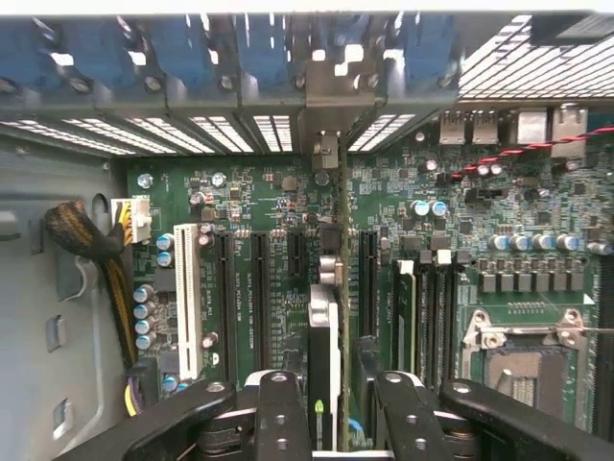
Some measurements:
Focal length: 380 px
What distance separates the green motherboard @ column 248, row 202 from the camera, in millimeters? 216mm
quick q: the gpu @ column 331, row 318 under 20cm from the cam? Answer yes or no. Yes
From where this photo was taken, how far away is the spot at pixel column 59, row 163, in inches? 6.5in
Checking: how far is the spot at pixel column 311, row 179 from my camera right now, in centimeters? 21.5cm
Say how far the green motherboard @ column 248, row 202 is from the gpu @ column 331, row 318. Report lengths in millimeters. 95mm
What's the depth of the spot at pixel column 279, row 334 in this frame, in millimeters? 222mm
